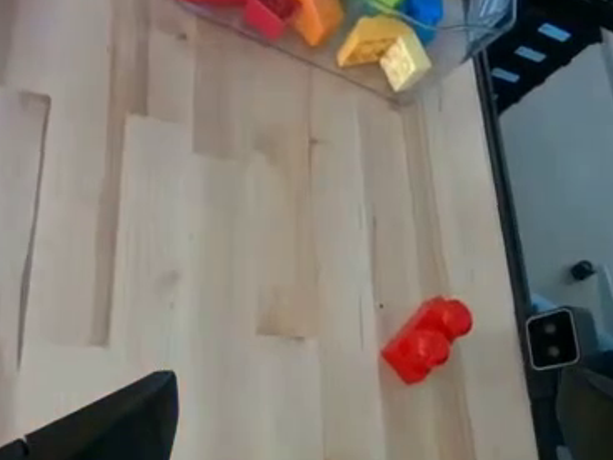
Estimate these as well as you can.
Tell me the width of the yellow brick at pixel (407, 64) in the real world. No need to be exact.

34 mm

